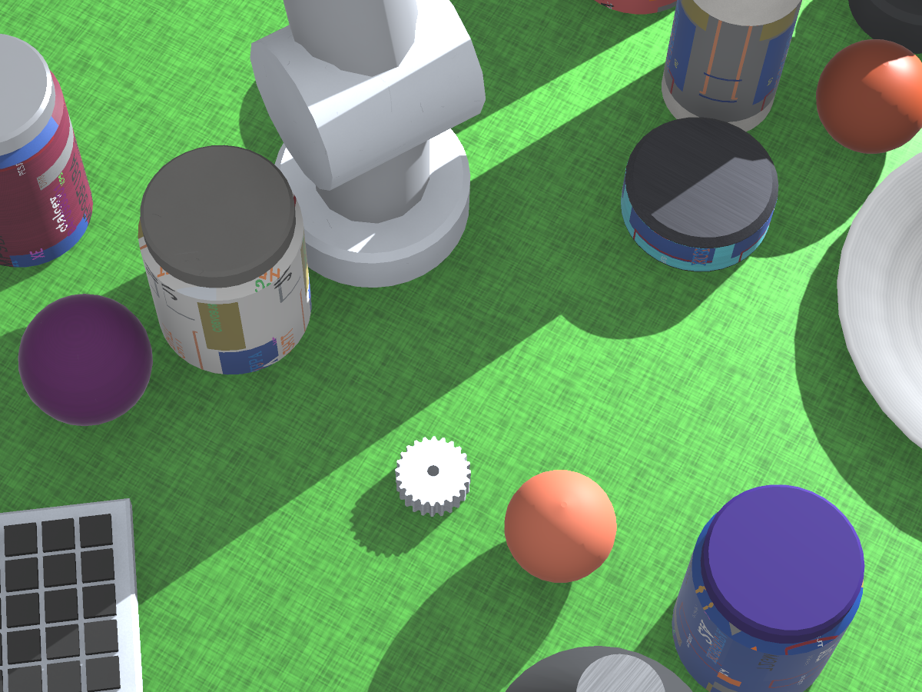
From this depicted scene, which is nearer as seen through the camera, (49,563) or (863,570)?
(863,570)

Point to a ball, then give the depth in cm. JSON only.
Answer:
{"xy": [85, 360], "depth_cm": 97.1}

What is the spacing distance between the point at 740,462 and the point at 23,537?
0.375 metres

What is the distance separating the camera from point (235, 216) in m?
0.960

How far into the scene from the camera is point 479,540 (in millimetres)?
1000

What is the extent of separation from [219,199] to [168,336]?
0.100 meters

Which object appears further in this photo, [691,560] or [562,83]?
[562,83]

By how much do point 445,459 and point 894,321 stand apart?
0.854 ft

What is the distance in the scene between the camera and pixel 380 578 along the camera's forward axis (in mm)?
990

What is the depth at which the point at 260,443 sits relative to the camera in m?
1.023

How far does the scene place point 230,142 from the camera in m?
1.109

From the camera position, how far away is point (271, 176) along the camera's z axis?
97.1 centimetres

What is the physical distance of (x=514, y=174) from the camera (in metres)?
1.103

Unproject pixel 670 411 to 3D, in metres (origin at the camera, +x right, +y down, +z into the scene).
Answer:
(0.113, 0.035, 1.036)

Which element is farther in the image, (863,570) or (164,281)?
(164,281)

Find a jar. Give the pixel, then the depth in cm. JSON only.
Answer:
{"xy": [226, 259], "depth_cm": 94.9}

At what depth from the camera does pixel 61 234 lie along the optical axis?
105.1 cm

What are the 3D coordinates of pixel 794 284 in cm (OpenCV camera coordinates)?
(18.6, -3.4, 107.3)

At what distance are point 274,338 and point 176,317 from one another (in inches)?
2.14
